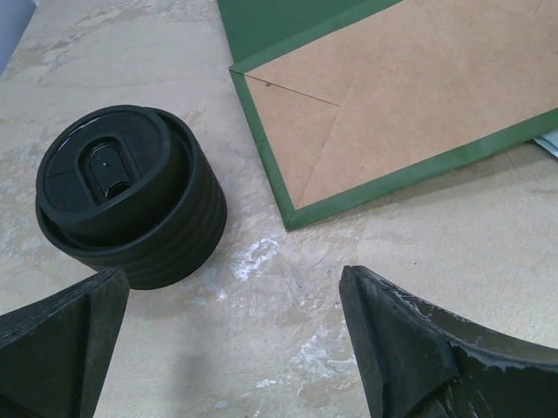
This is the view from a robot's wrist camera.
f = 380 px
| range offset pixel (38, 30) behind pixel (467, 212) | 16.0 cm |
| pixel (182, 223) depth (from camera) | 17.7 cm |
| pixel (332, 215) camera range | 21.3 cm |
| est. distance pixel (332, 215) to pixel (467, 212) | 7.1 cm |
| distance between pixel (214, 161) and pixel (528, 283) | 18.5 cm |
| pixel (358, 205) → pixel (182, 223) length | 9.9 cm |
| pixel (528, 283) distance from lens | 18.3 cm |
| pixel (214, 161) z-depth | 24.7 cm |
